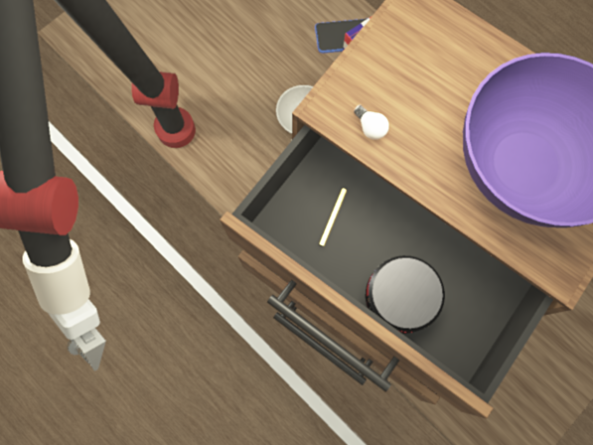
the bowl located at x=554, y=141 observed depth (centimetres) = 55.4
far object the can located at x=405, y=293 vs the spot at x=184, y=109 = spot at x=184, y=109
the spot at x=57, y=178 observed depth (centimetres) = 52.7
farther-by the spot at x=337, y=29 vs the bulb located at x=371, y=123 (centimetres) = 59.5
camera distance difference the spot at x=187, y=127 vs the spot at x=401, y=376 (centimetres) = 35.7
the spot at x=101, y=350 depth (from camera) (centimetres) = 65.2
